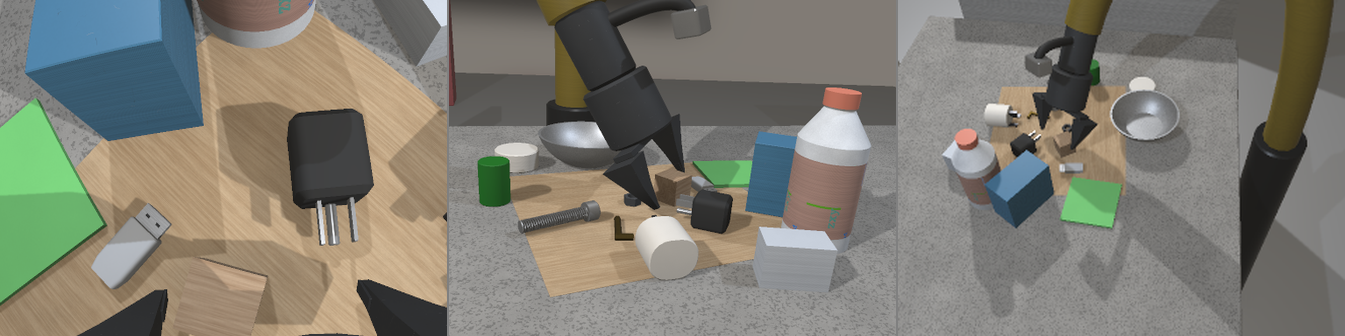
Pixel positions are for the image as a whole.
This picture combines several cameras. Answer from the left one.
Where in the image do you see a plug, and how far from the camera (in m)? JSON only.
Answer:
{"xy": [330, 165], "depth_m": 0.139}

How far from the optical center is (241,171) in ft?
0.576

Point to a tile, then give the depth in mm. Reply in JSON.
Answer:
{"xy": [18, 206], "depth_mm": 181}

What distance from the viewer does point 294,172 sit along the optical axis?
5.71 inches

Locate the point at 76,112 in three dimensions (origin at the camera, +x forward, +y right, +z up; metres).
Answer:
(0.150, -0.060, 0.023)

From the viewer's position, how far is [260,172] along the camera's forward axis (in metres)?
0.174

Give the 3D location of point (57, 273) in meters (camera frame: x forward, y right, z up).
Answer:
(0.174, -0.081, -0.051)

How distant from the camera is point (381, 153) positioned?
17.0 cm

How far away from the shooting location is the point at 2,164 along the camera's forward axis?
18.8cm

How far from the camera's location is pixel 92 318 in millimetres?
167

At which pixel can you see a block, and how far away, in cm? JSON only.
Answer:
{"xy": [220, 303], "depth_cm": 13.6}

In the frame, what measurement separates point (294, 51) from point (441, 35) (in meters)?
0.072

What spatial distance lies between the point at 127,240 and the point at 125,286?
0.024 metres

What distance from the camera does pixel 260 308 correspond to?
0.524 ft

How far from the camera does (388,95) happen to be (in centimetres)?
17.6
